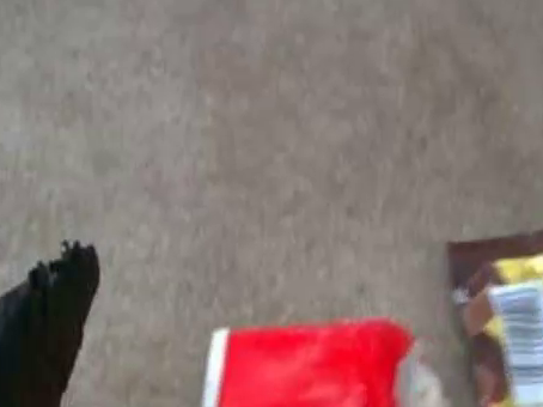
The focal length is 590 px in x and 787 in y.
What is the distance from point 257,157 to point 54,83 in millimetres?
113

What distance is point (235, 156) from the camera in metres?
0.292

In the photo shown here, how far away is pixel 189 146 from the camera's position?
29.5cm

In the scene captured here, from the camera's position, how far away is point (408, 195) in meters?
0.282

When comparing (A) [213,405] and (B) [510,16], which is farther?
(B) [510,16]

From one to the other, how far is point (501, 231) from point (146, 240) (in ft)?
0.542

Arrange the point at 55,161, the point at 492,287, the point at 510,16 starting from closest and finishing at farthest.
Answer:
the point at 492,287
the point at 55,161
the point at 510,16

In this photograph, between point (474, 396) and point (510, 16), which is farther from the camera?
point (510, 16)

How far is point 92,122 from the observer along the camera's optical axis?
0.302 m

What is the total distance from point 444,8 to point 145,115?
180 mm

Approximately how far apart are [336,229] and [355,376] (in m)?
0.076

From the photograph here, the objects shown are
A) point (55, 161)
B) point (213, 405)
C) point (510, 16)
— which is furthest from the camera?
point (510, 16)

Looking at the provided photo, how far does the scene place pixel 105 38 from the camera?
331 mm

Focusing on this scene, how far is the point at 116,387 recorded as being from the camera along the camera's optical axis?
23.2 centimetres

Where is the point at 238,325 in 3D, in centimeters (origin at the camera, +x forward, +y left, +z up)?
(24.6, 1.4, -3.9)

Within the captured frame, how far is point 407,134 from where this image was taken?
0.986ft

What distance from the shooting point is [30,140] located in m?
0.295

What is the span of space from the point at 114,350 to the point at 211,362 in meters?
0.046

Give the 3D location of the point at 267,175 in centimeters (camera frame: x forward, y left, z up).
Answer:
(28.6, 0.2, 1.0)

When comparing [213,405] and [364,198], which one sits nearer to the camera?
[213,405]

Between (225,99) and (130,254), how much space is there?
84 mm

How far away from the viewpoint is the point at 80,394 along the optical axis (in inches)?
9.09

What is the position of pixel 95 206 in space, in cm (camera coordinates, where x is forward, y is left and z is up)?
(27.6, 8.2, -0.2)
